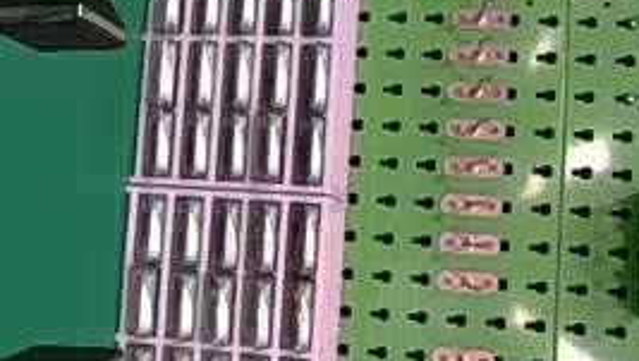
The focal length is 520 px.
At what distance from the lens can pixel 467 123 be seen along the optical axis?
670 mm

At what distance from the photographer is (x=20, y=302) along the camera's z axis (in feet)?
1.426

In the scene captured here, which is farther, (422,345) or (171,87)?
(422,345)

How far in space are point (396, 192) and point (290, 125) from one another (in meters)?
0.195

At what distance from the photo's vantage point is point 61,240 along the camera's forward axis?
0.479 meters

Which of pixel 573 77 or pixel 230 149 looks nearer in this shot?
pixel 230 149

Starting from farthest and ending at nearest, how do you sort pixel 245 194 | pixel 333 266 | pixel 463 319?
1. pixel 463 319
2. pixel 333 266
3. pixel 245 194

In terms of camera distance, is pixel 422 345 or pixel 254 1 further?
pixel 422 345

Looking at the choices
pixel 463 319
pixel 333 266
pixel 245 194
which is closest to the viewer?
pixel 245 194

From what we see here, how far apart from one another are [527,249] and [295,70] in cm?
36.7

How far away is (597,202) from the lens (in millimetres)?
633

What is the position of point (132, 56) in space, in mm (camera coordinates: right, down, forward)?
(-200, -134, 579)

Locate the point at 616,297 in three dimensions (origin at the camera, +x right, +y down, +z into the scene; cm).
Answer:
(37.4, 14.8, 61.8)

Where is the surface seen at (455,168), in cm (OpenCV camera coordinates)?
(17.9, -1.5, 66.7)

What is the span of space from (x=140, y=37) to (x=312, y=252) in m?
0.306

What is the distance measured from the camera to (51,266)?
0.468 meters

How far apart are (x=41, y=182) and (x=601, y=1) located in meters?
0.679

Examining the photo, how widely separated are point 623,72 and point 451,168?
0.253 meters

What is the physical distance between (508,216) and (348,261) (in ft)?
0.711

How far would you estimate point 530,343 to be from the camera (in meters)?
0.631

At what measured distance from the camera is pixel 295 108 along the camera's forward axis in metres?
0.555

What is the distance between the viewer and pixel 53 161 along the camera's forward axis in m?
0.466

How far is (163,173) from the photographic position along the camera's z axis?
575mm
